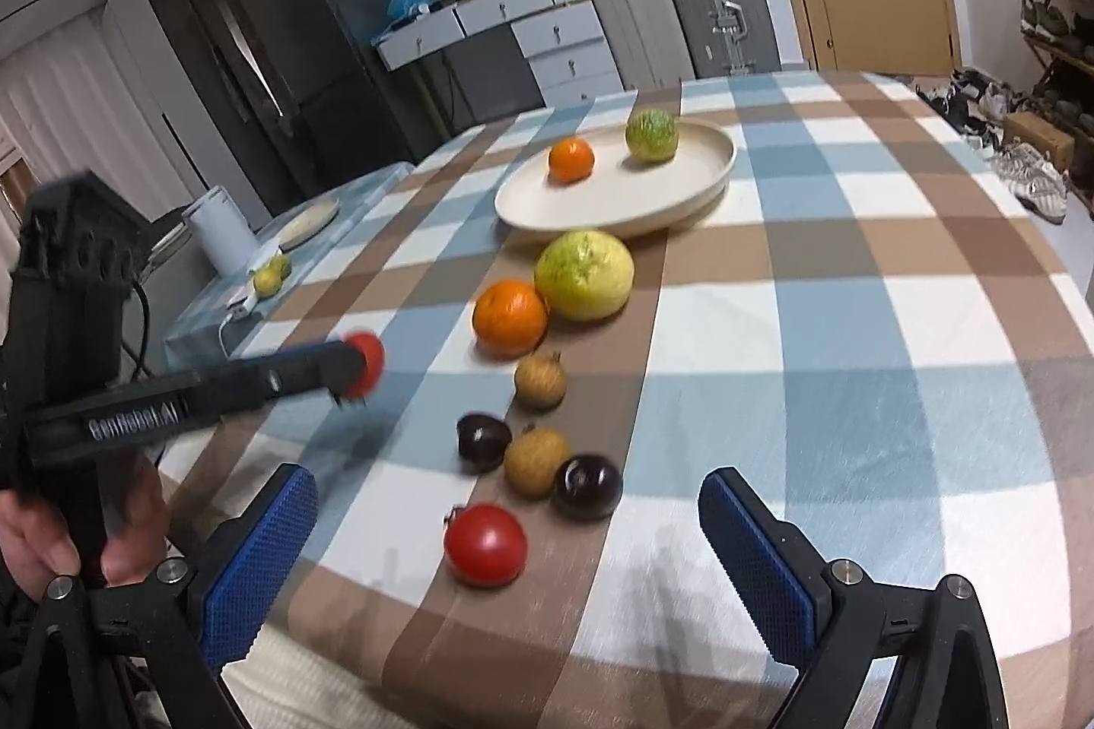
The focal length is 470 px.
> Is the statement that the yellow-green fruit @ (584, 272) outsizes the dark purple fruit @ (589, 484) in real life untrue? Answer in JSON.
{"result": "no"}
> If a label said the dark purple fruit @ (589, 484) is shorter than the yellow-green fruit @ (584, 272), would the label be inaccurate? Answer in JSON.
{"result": "no"}
